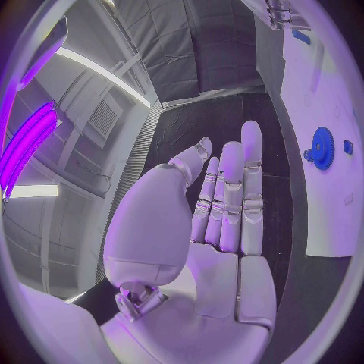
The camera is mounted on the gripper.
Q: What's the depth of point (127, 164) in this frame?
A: 128 centimeters
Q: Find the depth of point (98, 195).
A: 126 centimeters
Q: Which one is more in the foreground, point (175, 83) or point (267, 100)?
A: point (267, 100)
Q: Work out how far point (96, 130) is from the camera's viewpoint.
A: 127 centimeters
